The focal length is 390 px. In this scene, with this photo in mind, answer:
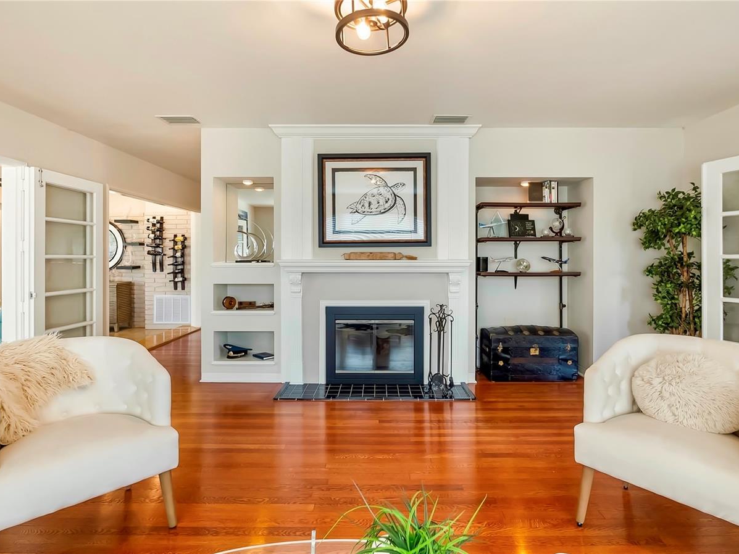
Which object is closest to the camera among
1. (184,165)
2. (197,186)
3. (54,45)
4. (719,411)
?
(719,411)

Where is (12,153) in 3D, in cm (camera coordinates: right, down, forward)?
(-281, -98, 318)

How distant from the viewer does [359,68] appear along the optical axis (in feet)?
8.27

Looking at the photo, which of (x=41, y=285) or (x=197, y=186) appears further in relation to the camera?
(x=197, y=186)

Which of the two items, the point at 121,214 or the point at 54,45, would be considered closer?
the point at 54,45

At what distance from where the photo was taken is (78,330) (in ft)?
12.4

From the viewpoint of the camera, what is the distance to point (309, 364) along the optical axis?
367 centimetres

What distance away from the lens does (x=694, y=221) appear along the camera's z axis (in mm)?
2991

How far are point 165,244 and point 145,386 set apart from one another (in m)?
5.95

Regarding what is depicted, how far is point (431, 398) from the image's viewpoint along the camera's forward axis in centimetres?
326

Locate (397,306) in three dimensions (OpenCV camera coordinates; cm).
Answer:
(27, 27, 362)

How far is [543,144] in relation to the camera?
11.9ft

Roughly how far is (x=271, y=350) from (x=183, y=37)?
282 cm

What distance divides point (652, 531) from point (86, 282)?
4644 mm

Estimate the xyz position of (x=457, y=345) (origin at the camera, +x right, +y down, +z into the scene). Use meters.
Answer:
(0.82, 0.64, 3.62)

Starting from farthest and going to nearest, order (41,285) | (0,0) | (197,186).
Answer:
(197,186), (41,285), (0,0)

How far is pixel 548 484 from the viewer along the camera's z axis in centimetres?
198

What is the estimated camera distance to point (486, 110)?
3.19m

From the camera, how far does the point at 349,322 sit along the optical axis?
12.1 feet

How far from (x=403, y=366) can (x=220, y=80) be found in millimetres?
2722

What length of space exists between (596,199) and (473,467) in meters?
2.79

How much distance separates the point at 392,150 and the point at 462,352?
1.97 meters
